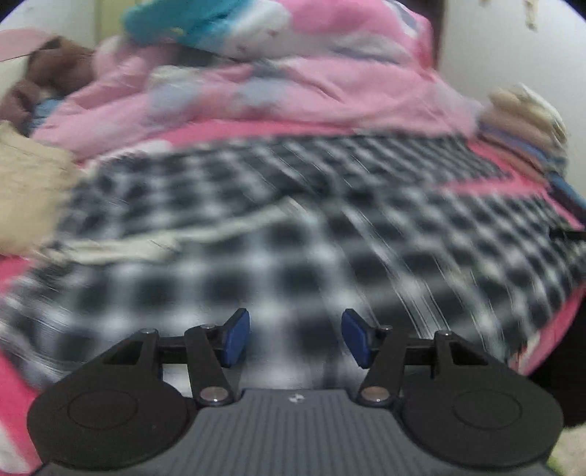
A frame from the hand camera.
**Question:** What's the camera's distance to point (241, 88)?
**Answer:** ~25.4 inches.

**Question:** What is the distance between the camera and point (268, 72)?
**Answer:** ~27.1 inches.

**Question:** Camera distance of point (218, 22)?
**Answer:** ~23.1 inches.

**Question:** How far from the camera would you say point (320, 324) is?
**Answer:** ~8.1 inches.

